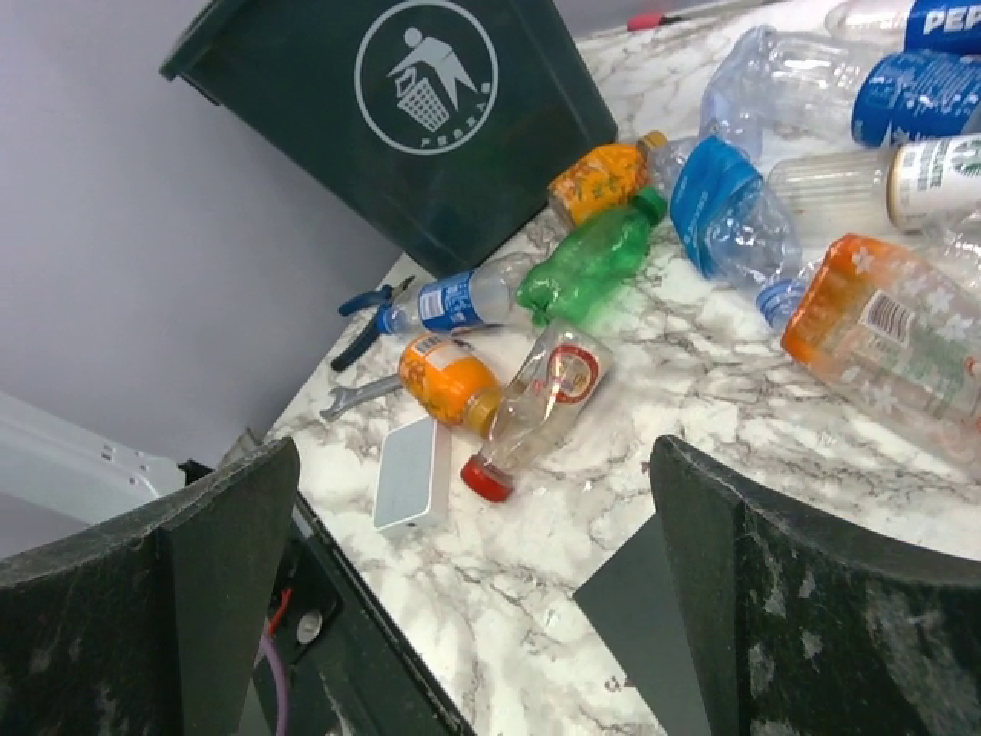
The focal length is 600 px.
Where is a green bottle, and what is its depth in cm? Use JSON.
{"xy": [604, 252], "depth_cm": 49.6}
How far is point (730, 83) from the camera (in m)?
0.517
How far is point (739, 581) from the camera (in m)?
0.094
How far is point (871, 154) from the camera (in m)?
0.377
